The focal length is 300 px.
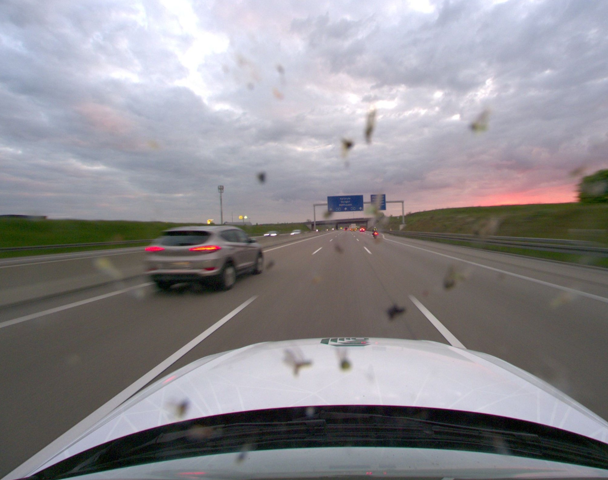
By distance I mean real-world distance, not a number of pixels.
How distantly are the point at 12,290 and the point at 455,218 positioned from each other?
140 ft

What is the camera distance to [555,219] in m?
18.1

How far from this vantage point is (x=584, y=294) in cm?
571

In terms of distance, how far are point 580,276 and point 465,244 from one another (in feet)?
47.9

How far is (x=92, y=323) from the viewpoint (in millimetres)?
5378

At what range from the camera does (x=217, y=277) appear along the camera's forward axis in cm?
723

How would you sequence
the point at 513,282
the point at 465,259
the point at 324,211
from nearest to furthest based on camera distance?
the point at 513,282 < the point at 465,259 < the point at 324,211

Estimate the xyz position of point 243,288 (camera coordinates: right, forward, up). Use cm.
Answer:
(-152, 798, -122)

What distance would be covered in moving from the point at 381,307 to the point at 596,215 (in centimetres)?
1809

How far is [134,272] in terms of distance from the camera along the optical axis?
4.90 meters

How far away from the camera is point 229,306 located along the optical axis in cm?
619

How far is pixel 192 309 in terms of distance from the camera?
19.9 feet

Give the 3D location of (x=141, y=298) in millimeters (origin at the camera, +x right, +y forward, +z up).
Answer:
(-2411, 4862, -851)

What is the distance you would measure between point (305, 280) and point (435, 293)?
3775 mm

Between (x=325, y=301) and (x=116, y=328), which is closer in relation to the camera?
(x=116, y=328)

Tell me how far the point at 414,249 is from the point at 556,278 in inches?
474

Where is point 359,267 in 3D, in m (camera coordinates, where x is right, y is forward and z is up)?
(2.19, 11.29, -1.05)

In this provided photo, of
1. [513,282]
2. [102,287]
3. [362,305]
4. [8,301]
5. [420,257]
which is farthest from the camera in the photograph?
[420,257]

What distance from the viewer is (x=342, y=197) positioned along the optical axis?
73.7 meters

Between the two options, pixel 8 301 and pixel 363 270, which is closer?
pixel 8 301

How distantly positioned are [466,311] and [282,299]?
12.0ft

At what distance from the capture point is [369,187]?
72.3 metres
